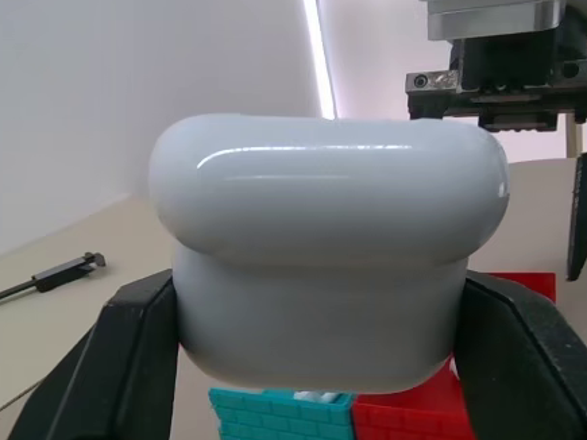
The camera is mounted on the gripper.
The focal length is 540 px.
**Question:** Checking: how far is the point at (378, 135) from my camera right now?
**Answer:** 74 millimeters

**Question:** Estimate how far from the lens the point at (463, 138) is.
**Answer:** 73 millimeters

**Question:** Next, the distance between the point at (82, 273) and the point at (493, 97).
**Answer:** 445 millimeters

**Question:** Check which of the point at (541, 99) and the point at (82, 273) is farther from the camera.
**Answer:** The point at (82, 273)

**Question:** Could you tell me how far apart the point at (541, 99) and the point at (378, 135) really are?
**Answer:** 179 millimeters

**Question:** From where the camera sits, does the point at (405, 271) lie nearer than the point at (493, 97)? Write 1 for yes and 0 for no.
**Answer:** 1

